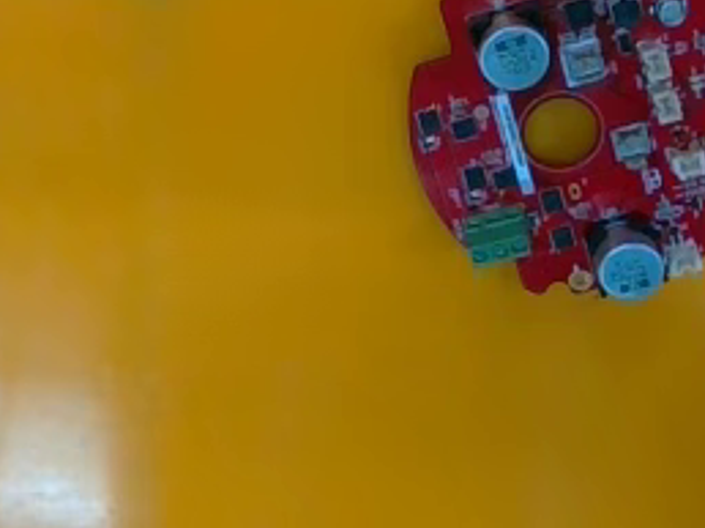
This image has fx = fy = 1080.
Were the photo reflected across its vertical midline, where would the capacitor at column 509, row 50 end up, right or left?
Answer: left
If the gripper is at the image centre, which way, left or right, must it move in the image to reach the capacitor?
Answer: right
